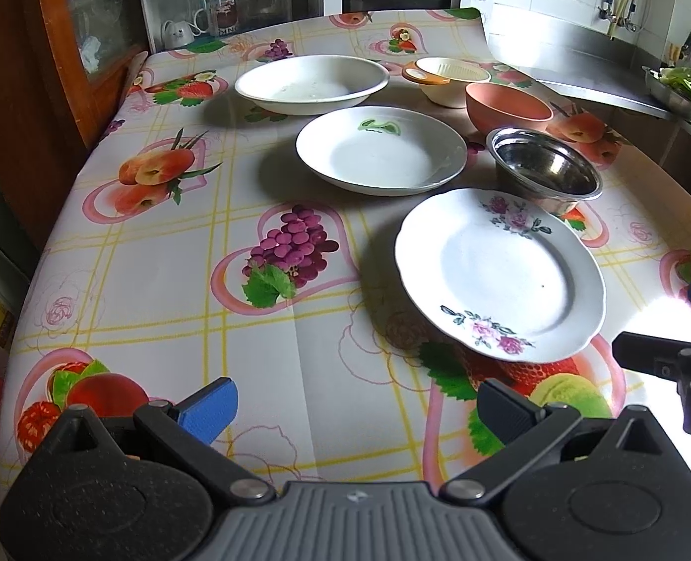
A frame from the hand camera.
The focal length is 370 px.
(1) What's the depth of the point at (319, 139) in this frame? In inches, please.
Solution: Around 14.9 inches.
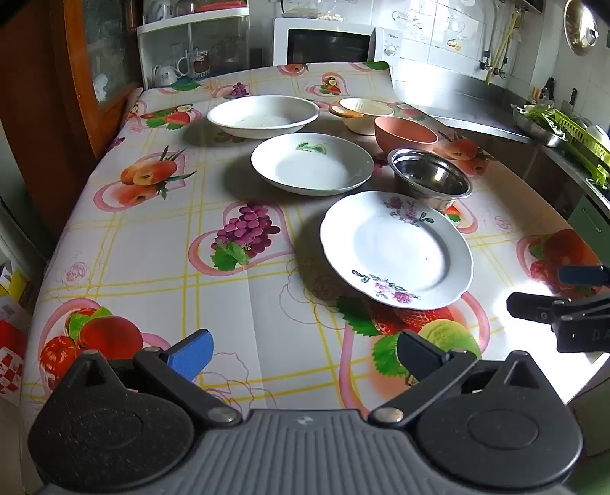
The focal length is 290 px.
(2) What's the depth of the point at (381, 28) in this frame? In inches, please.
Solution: Around 25.1 inches.
